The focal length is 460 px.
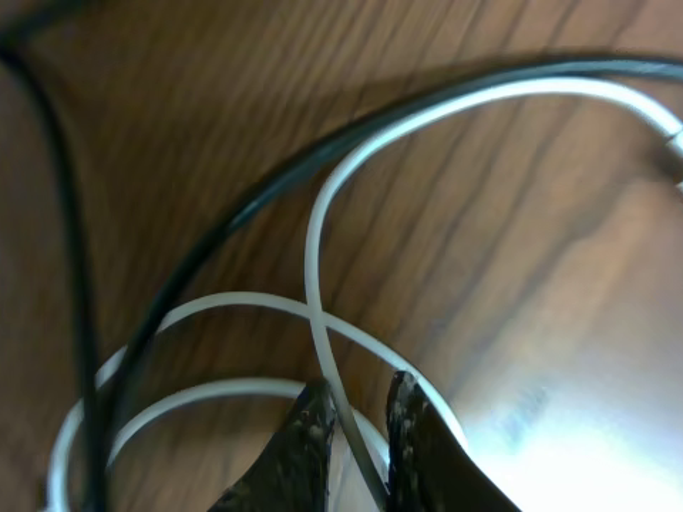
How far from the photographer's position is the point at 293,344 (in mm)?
109

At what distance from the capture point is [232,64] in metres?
0.110

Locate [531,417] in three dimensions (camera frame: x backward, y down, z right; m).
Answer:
(-0.108, 0.038, 0.045)

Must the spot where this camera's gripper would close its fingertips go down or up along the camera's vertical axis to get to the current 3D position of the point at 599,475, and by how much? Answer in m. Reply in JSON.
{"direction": "down", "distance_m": 0.017}

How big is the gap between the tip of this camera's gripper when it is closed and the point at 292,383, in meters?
0.020

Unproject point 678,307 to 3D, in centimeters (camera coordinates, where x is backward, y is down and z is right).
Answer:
(-10.4, 1.2, 7.7)

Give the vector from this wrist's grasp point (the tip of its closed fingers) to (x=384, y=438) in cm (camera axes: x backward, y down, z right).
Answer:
(-1.1, 0.8, 0.8)

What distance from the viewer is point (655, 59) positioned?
102 mm

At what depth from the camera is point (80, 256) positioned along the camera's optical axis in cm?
11.4

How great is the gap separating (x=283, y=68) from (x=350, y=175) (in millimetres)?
30

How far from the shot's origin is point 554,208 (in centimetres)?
10.5

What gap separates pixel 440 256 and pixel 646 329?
0.051m

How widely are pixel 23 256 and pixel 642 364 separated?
0.152 meters

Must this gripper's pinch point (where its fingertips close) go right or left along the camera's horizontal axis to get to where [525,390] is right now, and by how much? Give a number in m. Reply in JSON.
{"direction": "right", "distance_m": 0.042}

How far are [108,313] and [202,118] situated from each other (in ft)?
0.172

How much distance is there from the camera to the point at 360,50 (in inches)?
4.23

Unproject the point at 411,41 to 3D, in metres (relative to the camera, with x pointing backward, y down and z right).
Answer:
(-0.107, -0.050, 0.016)

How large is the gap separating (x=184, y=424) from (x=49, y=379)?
1.43 inches

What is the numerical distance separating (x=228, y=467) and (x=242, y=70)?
0.096 meters

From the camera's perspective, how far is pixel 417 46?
107 mm

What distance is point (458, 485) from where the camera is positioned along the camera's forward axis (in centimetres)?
5.6

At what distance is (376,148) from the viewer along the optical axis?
0.345 feet
